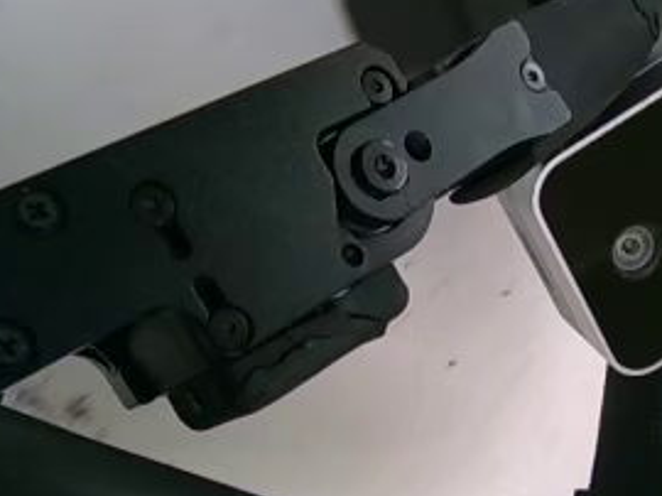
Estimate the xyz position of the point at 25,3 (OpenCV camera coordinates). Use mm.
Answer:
(-50, -41, 181)

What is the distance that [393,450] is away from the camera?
281 mm

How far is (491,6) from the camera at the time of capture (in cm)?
19.5

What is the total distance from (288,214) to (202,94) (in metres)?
0.121

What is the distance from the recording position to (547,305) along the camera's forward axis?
0.306 metres

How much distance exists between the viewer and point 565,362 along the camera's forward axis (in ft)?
1.063

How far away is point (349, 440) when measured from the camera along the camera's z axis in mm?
267

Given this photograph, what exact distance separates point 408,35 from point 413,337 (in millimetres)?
94

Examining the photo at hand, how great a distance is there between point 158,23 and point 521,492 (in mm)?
213

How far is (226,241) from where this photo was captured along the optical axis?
8.8 cm

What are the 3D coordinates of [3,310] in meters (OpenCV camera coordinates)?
(-0.024, 0.005, 0.078)

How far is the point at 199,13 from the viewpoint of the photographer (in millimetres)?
201

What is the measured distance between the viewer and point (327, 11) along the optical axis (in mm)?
219

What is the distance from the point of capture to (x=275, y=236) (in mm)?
90

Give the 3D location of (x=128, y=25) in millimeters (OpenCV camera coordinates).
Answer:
(-36, -40, 193)
